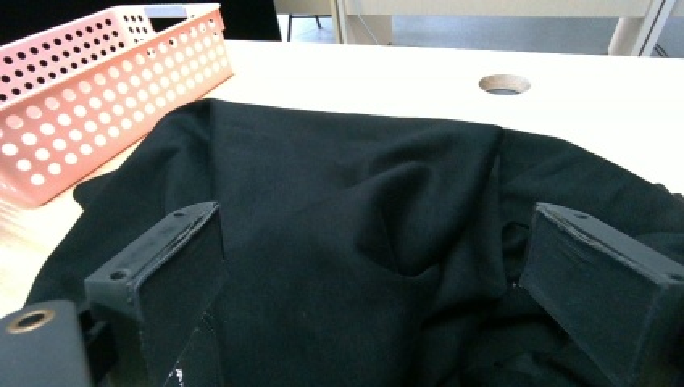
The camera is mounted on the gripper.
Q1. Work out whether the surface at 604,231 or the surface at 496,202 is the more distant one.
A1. the surface at 496,202

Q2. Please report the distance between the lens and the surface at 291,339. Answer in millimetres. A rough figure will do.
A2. 103 mm

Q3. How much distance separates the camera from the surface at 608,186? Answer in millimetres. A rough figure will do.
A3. 176 mm

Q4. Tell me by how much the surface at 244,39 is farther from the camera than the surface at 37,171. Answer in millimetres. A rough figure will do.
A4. 1240 mm

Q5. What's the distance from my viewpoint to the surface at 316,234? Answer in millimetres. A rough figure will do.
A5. 123 mm

